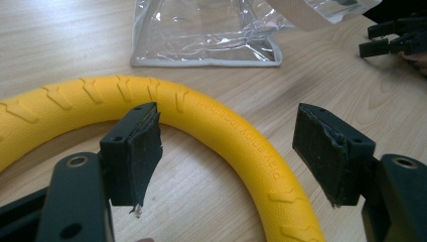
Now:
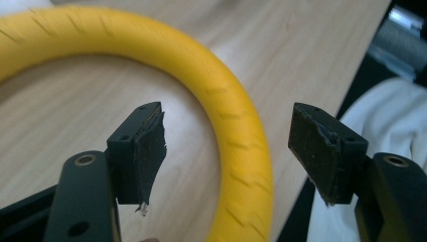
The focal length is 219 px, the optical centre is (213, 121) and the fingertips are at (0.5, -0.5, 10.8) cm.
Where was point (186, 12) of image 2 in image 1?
[249, 98]
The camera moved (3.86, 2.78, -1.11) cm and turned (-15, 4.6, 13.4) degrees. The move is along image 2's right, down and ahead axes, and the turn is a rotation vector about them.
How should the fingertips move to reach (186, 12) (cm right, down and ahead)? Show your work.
Same point in image 1: (249, 98)
Lens distortion: small
Corrected for the turn = (249, 98) rotated by (15, -4.6, -13.4) degrees = (219, 32)
Shift in x = 219 - 186 = 33 px
Pixels from centre = 219 - 213 = 6 px
Depth = (focal length × move right - pixels from centre × move ahead) / shift = (219 × 3.86 - 6 × (-1.11)) / 33 = (845.34 - (-6.66)) / 33 = 852 / 33 = 25.8 cm
Right of the camera = (x - centre x) × depth / focal length = (186 - 213) × 25.8 / 219 = -3.2 cm
Down from the camera = (y - centre y) × depth / focal length = (12 - 121) × 25.8 / 219 = -12.8 cm
Offset = (right, down, depth) - fingertips = (-3.2, -12.8, 25.8) - (0.5, -0.5, 10.8) = (-3.7, -12.3, 15.0) cm
Is that point where the fingertips would close? no
